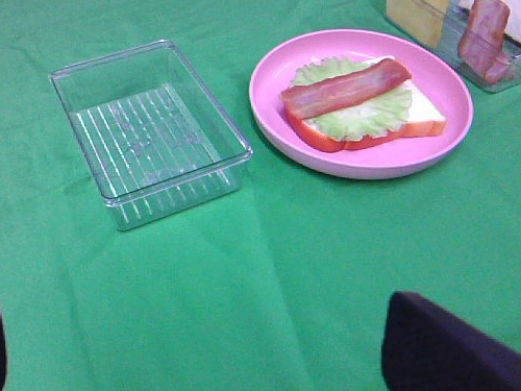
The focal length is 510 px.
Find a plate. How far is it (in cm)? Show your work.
Pixel: (401, 156)
Edge pixels: (251, 104), (472, 104)
Size in pixels = 472 - 251 = 221 px
Actual size ≈ 20.5 cm
Depth = focal length * actual size / size in pixels = 510 * 20.5 / 221 = 47.3 cm
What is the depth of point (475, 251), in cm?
41.8
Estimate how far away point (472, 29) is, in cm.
52.9
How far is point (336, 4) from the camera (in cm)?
66.4
